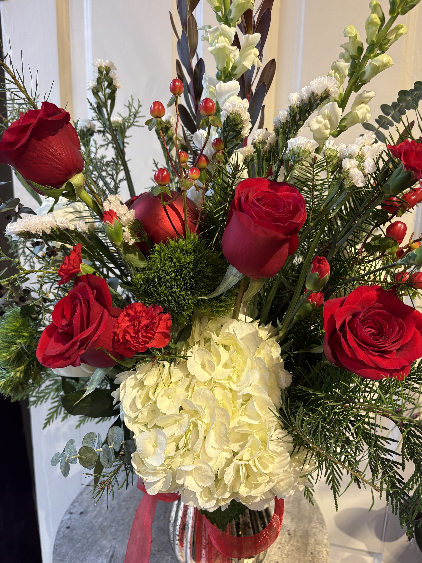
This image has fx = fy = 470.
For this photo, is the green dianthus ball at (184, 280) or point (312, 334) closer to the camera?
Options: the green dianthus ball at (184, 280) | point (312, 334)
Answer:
the green dianthus ball at (184, 280)
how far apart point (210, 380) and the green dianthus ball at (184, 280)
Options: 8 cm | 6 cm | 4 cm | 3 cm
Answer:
8 cm
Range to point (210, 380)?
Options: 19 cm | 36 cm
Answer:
36 cm
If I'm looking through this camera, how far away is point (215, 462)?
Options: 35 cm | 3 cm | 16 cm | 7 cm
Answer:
35 cm
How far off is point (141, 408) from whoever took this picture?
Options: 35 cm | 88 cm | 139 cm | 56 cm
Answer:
35 cm
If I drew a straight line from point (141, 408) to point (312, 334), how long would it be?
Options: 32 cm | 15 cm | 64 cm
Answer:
15 cm
